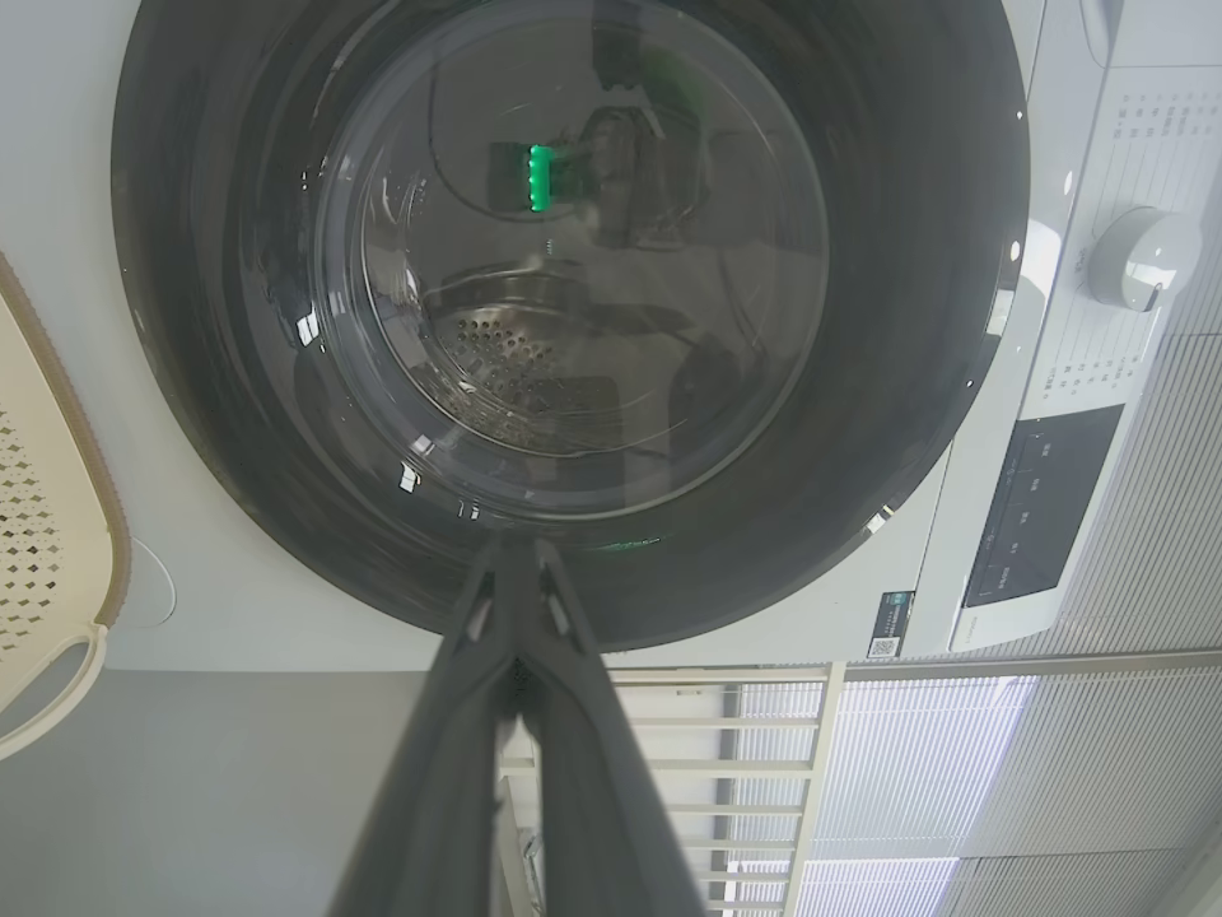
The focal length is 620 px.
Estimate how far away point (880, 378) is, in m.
0.358
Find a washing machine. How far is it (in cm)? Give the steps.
Position in the image: (679, 284)
Edges: (138, 334), (1158, 334)
Size in the image = 1158 - 138 = 1020 px
Physical size ≈ 63.1 cm
Distance = focal length · physical size / size in the image = 620 · 63.1 / 1020 = 38.4 cm
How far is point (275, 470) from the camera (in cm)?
40.4
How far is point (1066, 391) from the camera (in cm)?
40.1
